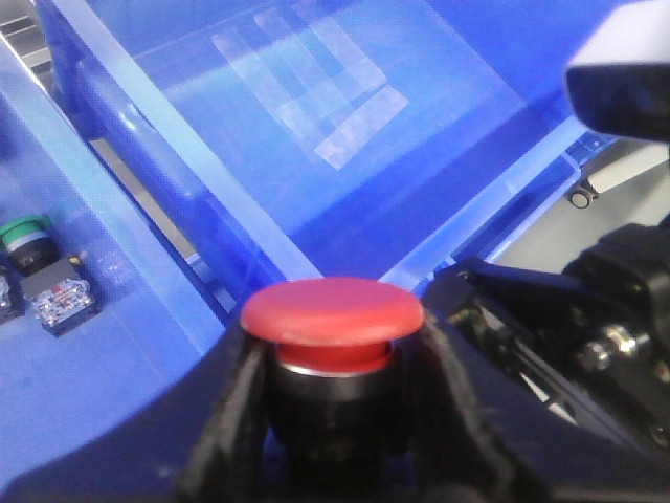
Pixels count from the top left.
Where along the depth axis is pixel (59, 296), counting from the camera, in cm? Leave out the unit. 34
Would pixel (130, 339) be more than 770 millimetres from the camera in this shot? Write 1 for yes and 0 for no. 0
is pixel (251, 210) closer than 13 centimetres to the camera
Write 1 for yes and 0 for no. 0
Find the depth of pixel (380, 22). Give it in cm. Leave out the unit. 59
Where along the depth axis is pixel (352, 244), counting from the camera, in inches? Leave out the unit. 18
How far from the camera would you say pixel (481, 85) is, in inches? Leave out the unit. 23
